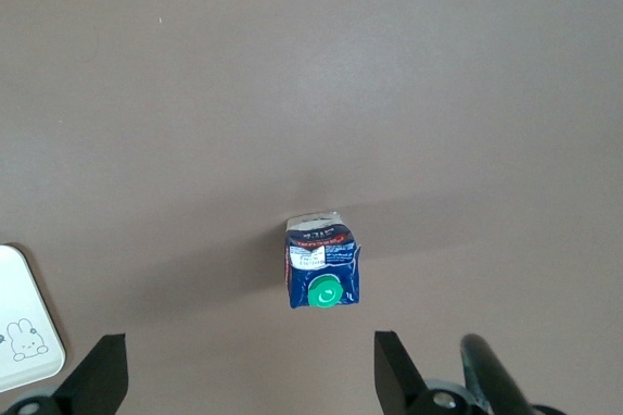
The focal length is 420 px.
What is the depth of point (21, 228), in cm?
62.7
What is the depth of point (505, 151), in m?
0.57
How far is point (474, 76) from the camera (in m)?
0.56
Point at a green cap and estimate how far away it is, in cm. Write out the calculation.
Pixel: (325, 293)
Edge pixels: (308, 291), (342, 291)
Apparent size = 342 - 308 = 34 px
True size ≈ 3.3 cm
Depth = focal length × true size / apparent size = 420 × 3.3 / 34 = 40.8 cm
